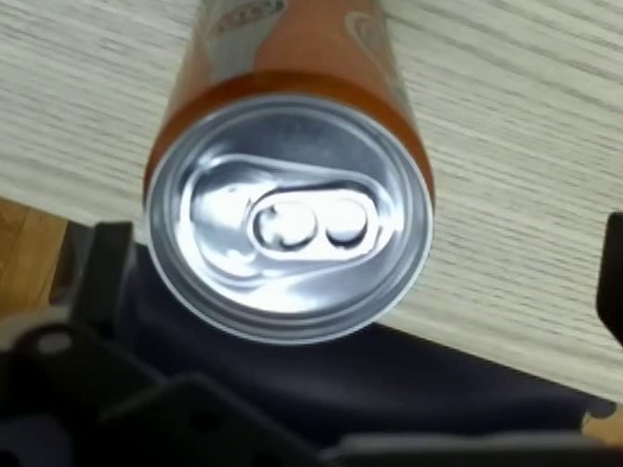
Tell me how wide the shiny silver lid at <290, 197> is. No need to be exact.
about 5 cm
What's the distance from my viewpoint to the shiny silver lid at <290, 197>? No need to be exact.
about 16 cm
